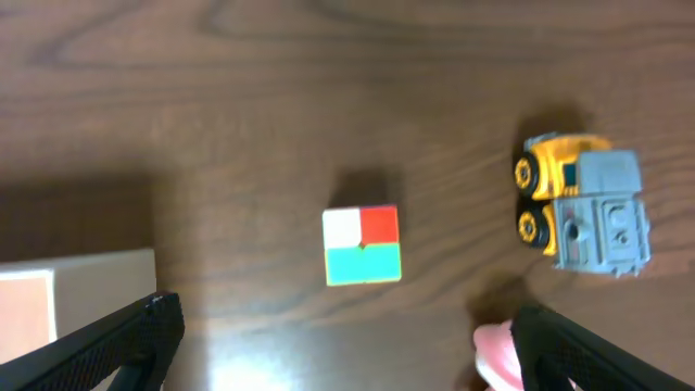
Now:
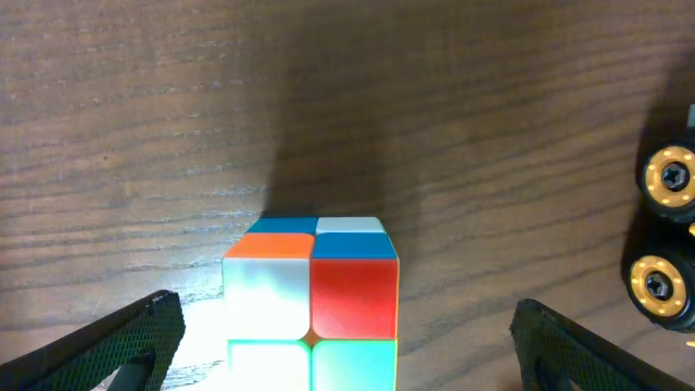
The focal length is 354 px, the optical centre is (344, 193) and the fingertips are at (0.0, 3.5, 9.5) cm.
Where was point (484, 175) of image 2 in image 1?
[439, 182]
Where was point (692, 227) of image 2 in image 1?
[533, 195]
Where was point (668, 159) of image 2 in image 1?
[519, 165]
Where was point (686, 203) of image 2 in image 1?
[528, 184]
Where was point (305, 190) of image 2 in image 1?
[348, 197]
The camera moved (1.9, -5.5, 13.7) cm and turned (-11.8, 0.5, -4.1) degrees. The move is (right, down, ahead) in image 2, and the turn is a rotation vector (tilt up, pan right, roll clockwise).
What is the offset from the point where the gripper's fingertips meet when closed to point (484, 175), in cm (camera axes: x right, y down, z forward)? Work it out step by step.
Same point in image 1: (439, 182)
Lens distortion: small
Without the rotation = (439, 182) rotated by (11.8, -0.5, 4.1) degrees = (441, 115)
Shift in y = 115 − 175 = -60 px
Pixels from centre = 115 − 193 = -78 px
Depth = (focal length × move down − pixels from centre × move ahead) ÷ shift = (354 × (-5.5) − (-78) × 13.7) ÷ (-60) = (-1947 − (-1068.6)) ÷ (-60) = -878.4 ÷ (-60) = 14.6 cm
Right of the camera = (x − centre x) × depth ÷ focal length = (484 − 344) × 14.6 ÷ 354 = 5.8 cm
Down from the camera = (y − centre y) × depth ÷ focal length = (175 − 193) × 14.6 ÷ 354 = -0.7 cm
From the fingertips = (right, down, depth) − fingertips = (5.8, -0.7, 14.6) − (0.0, 3.5, 9.5) = (5.8, -4.2, 5.1) cm
If I closed now, would that point be between the fingertips? no
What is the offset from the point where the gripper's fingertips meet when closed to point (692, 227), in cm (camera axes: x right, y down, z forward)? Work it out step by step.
Same point in image 1: (533, 195)
Lens distortion: small
Without the rotation = (533, 195) rotated by (11.8, -0.5, 4.1) degrees = (534, 135)
Shift in x = 534 − 692 = -158 px
Pixels from centre = 534 − 344 = 190 px
Depth = (focal length × move right − pixels from centre × move ahead) ÷ shift = (354 × 1.9 − 190 × 13.7) ÷ (-158) = (672.6 − 2603) ÷ (-158) = -1930.4 ÷ (-158) = 12.2 cm
Right of the camera = (x − centre x) × depth ÷ focal length = (692 − 344) × 12.2 ÷ 354 = 12.0 cm
Down from the camera = (y − centre y) × depth ÷ focal length = (227 − 193) × 12.2 ÷ 354 = 1.2 cm
From the fingertips = (right, down, depth) − fingertips = (12.0, 1.2, 12.2) − (0.0, 3.5, 9.5) = (12.0, -2.3, 2.7) cm
If I closed now, would that point be between the fingertips? no
